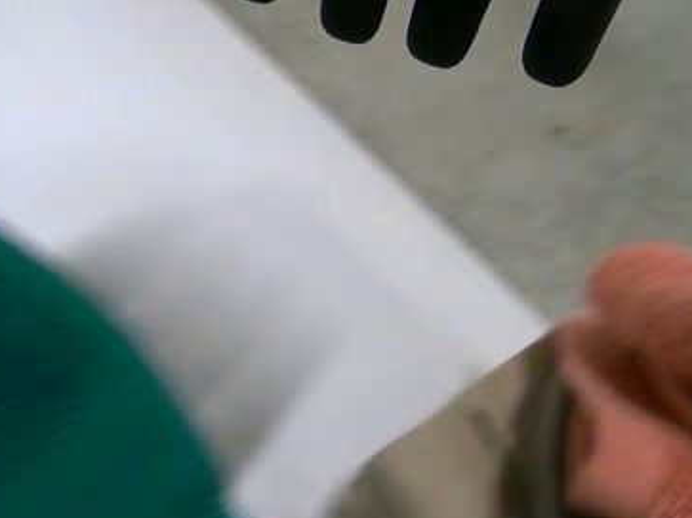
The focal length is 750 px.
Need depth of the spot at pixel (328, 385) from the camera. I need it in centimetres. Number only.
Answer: 30.2
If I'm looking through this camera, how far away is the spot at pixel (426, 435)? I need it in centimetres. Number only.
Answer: 22.3
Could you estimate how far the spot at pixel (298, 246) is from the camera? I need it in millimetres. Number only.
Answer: 374
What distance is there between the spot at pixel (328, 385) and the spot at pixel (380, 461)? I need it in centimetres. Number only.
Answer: 8.8
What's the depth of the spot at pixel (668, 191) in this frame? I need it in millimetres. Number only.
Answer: 554
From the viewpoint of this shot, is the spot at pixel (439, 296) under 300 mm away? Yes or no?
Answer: no
